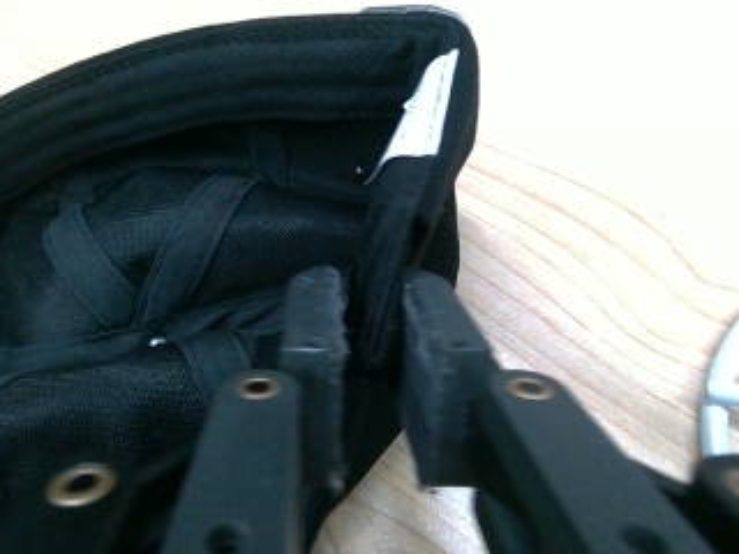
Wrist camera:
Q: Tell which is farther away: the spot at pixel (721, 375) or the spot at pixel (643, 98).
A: the spot at pixel (643, 98)
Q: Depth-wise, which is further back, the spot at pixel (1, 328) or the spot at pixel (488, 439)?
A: the spot at pixel (1, 328)
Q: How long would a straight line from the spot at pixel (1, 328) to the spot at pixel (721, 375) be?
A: about 211 millimeters
